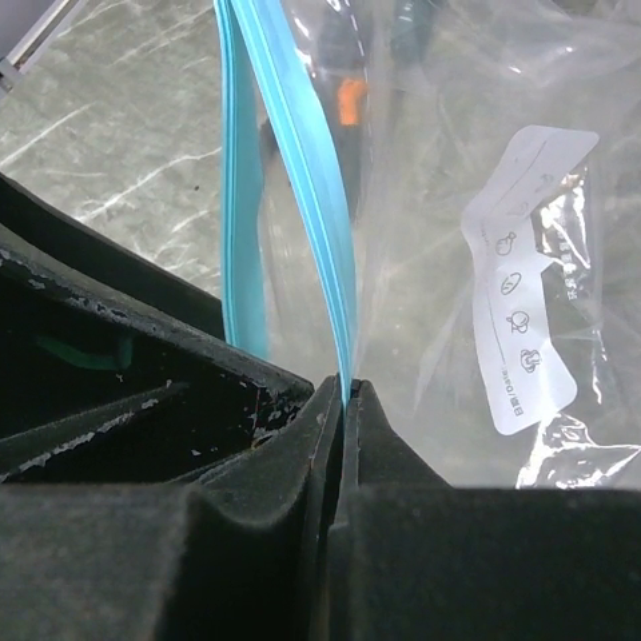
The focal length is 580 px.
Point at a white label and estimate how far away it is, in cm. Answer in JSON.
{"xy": [530, 383], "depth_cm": 32.3}
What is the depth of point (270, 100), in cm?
11.4
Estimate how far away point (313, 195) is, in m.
0.117
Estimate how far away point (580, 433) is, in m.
0.314
